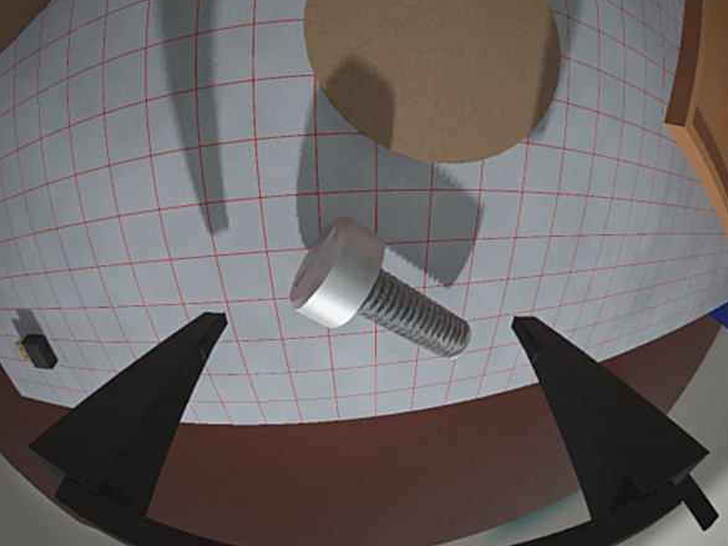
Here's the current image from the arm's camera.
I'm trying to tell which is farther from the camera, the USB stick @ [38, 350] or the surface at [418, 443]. The surface at [418, 443].
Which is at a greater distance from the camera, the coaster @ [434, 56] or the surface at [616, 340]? The surface at [616, 340].
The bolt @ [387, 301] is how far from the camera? Approx. 3.5 inches.
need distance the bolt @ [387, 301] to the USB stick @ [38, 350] Approx. 6.9 inches.
